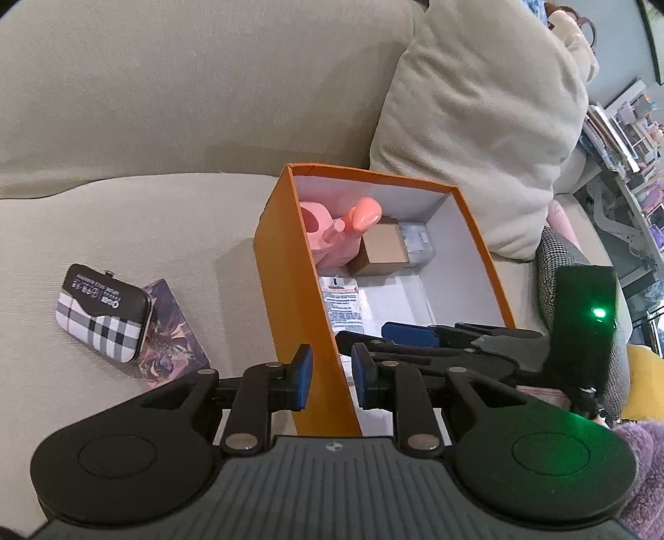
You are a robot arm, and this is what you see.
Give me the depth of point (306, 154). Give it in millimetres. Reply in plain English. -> The distance between the lens and point (306, 154) is 401 millimetres.
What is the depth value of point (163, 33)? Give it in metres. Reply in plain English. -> In camera coordinates, point (163, 33) has a depth of 0.21 metres.
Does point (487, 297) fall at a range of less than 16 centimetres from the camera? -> No.
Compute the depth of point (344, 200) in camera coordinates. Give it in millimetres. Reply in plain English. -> In this image, the depth of point (344, 200) is roughly 294 millimetres.
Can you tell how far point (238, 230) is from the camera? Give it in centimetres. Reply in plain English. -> The camera is separated from point (238, 230) by 32 centimetres.
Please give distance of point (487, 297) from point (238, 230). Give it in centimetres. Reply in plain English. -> In the real scene, point (487, 297) and point (238, 230) are separated by 28 centimetres, point to point.
